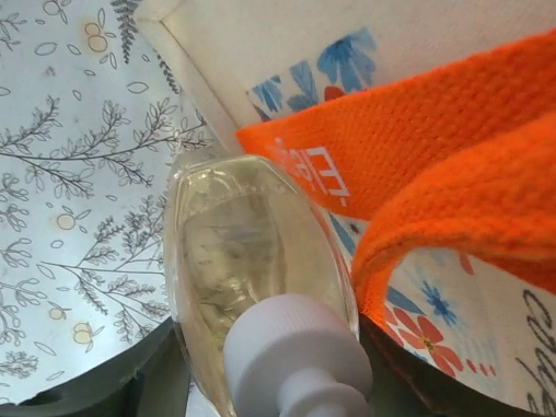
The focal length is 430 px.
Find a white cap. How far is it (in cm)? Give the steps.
Pixel: (297, 366)
Edge pixels: (232, 399), (369, 362)
Size in pixels = sqrt((369 - 232)^2 + (399 - 362)^2) = 142 px
True size ≈ 3.0 cm
Depth = focal length * true size / size in pixels = 430 * 3.0 / 142 = 9.1 cm
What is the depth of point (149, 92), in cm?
22.5
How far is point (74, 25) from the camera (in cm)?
20.8
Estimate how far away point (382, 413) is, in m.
0.096
